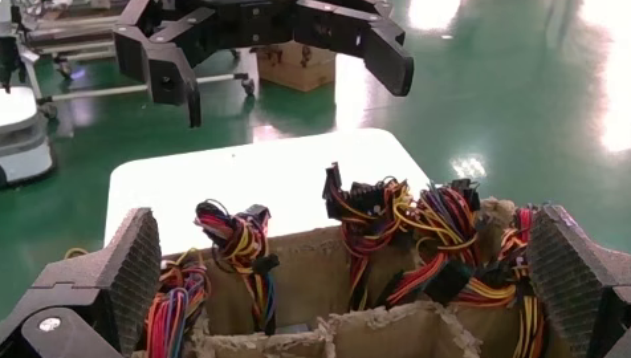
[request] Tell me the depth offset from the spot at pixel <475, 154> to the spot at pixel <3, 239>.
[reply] -1.7 ft.
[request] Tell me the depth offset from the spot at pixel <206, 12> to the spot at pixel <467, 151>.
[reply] 8.0 ft.
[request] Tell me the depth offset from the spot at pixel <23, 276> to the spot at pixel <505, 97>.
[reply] 4.0 ft.
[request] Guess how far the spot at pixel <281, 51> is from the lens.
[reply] 10.6 ft.
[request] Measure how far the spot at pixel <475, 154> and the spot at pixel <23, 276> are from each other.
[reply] 6.5 ft.
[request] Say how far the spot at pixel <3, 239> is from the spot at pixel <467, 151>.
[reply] 6.7 ft.
